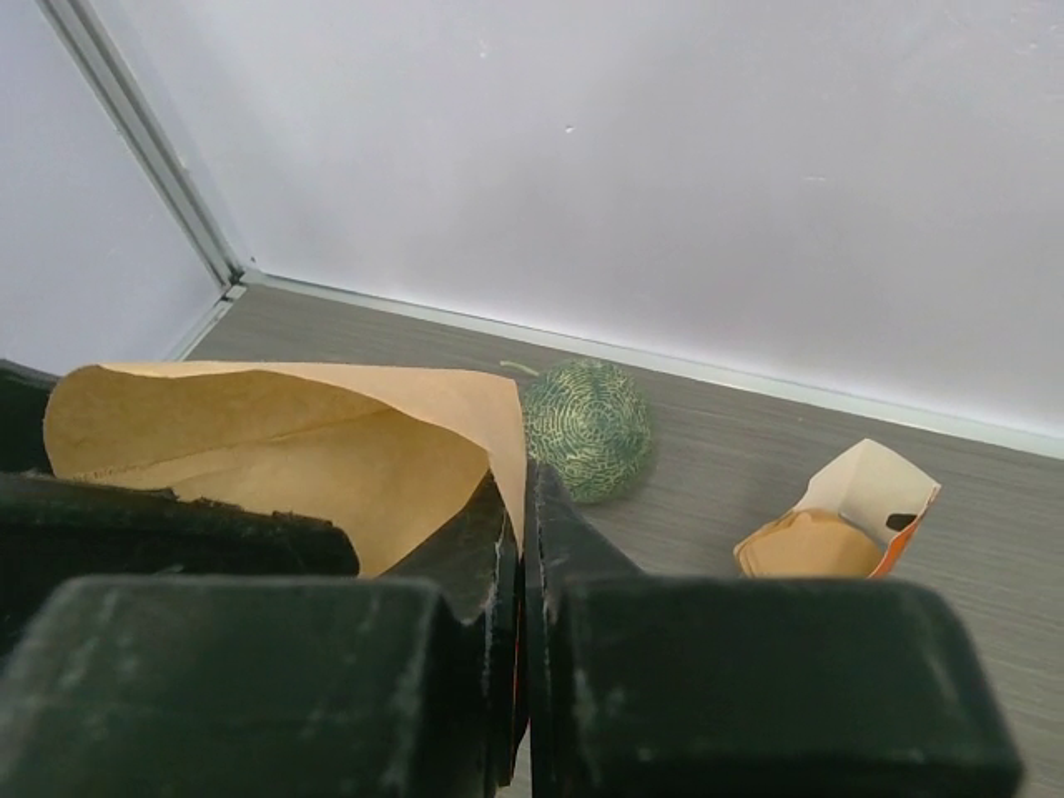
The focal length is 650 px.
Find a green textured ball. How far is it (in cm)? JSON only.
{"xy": [586, 408], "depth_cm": 50.1}
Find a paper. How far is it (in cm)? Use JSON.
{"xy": [862, 507], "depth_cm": 45.1}
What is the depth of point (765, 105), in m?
0.460
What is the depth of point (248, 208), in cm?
75.7
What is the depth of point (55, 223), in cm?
64.9
